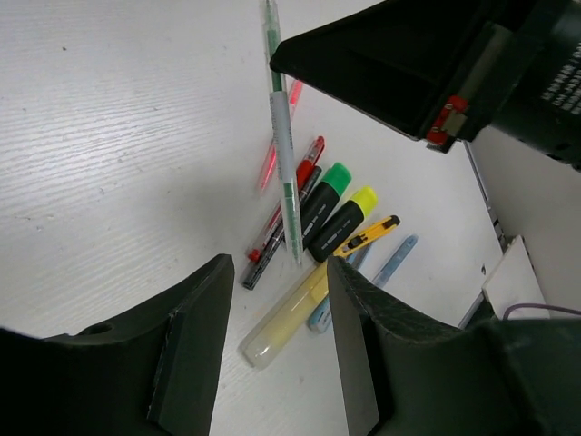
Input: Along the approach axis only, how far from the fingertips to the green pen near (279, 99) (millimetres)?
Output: about 85 millimetres
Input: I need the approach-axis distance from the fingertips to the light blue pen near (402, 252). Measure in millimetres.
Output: about 156 millimetres
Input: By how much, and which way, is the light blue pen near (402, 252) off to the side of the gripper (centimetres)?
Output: right 13.6 centimetres
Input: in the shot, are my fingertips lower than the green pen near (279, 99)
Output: yes
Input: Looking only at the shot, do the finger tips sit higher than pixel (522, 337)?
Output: yes
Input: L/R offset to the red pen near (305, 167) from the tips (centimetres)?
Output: right 1.8 centimetres
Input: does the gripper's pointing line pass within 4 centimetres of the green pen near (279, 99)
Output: yes
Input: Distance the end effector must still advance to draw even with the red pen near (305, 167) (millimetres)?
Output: about 174 millimetres
